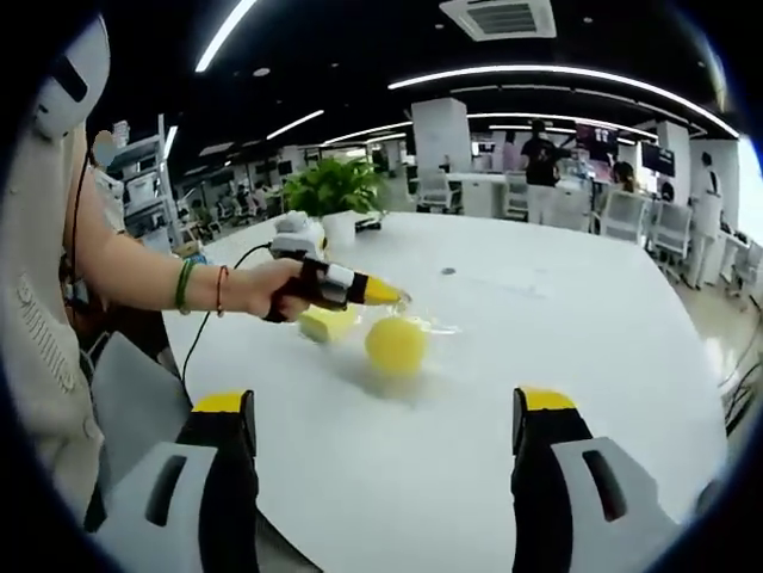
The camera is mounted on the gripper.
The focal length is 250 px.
Looking at the round yellow block at column 396, row 340 and the flatter yellow block at column 322, row 325, the camera sits closer to the round yellow block.
The camera sees the plant at column 337, row 185 at a depth of 77.2 cm.
The round yellow block at column 396, row 340 is approximately 7.9 cm in width.
The direct distance between the round yellow block at column 396, row 340 and the flatter yellow block at column 322, row 325 works out to 16.0 cm.
